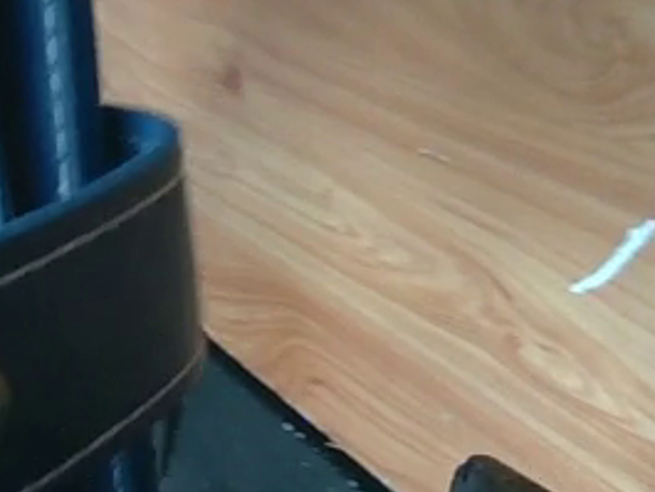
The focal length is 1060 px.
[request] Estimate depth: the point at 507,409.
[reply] 33 centimetres.
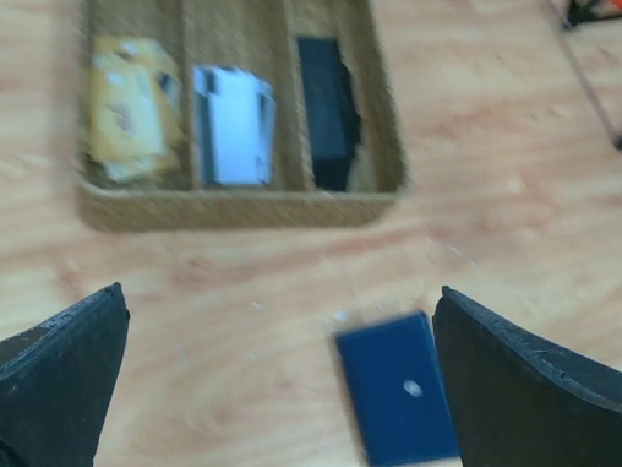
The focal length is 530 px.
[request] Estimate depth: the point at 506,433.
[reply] 10 centimetres.
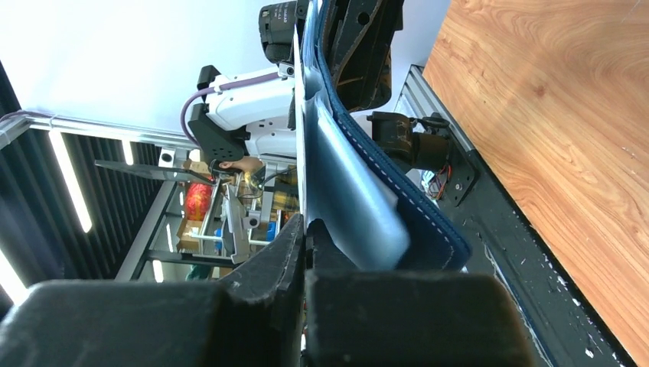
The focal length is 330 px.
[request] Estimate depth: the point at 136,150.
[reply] 371 centimetres.
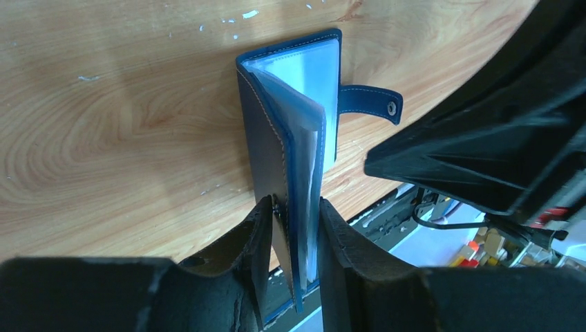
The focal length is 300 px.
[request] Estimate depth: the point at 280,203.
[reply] 13 centimetres.
